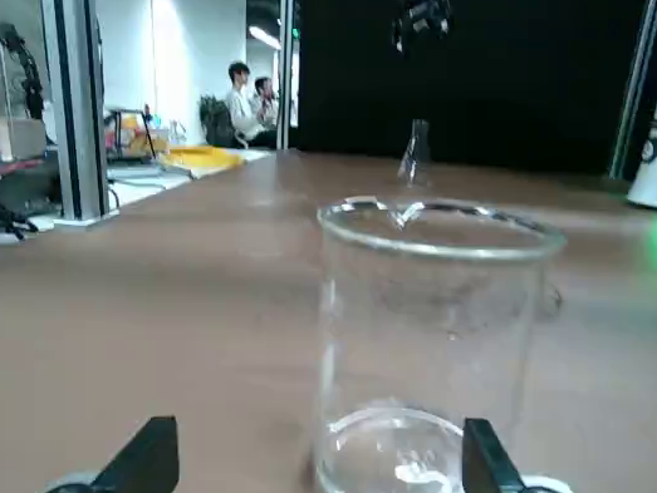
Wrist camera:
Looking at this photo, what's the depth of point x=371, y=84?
About 168.9 centimetres from the camera.
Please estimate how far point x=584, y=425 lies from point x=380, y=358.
My estimate is 14.2 centimetres.
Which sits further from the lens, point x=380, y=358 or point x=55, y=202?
Point x=55, y=202, by depth.
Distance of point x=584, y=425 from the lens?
Estimated at 26.2 centimetres.
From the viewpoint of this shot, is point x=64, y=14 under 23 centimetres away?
no
